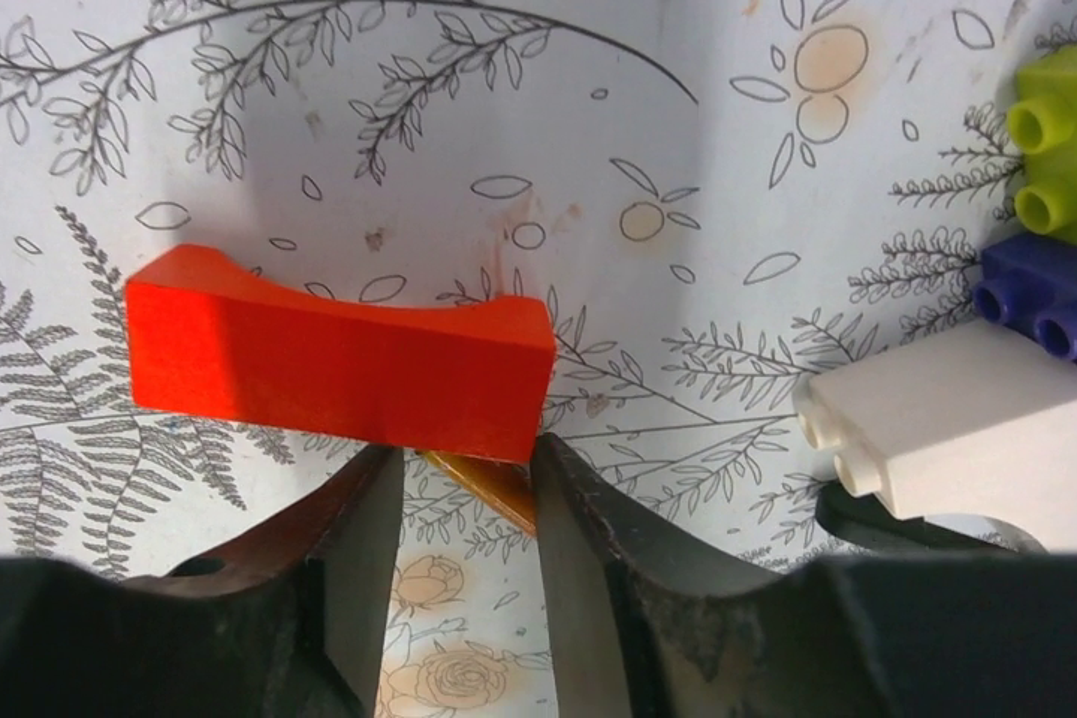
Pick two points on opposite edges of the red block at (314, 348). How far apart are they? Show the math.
Physical size ≈ 7.4 cm
Edges: (128, 319), (546, 384)
Size in pixels = √((546 − 128)² + (384 − 319)²) = 423 px
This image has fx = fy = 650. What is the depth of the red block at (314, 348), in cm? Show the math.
Distance from the camera = focal length × physical size / size in pixels = 650 × 7.4 / 423 = 11.4 cm
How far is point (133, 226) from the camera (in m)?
0.128
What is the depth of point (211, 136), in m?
0.121
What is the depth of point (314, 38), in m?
0.113
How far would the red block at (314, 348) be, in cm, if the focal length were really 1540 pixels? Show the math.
Distance from the camera = focal length × physical size / size in pixels = 1540 × 7.4 / 423 = 26.9 cm
